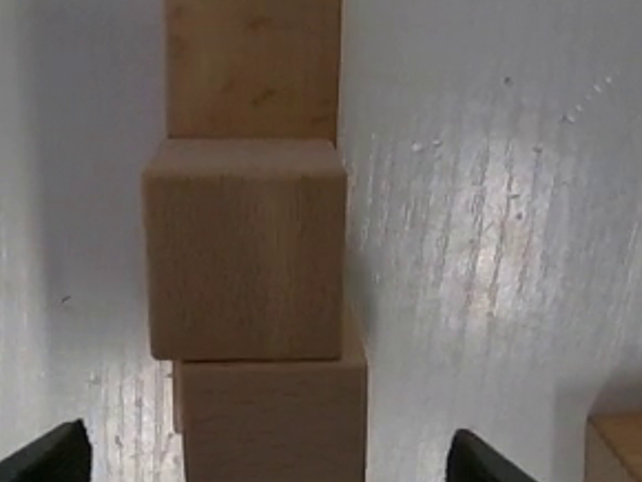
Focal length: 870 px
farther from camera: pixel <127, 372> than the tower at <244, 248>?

yep

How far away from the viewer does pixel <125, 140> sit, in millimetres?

166 millimetres

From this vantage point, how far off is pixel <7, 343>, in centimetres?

17.5 centimetres

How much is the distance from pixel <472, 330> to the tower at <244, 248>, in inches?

2.8 inches

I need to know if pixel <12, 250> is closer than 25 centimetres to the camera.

yep

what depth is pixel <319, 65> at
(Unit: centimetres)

15.0 centimetres

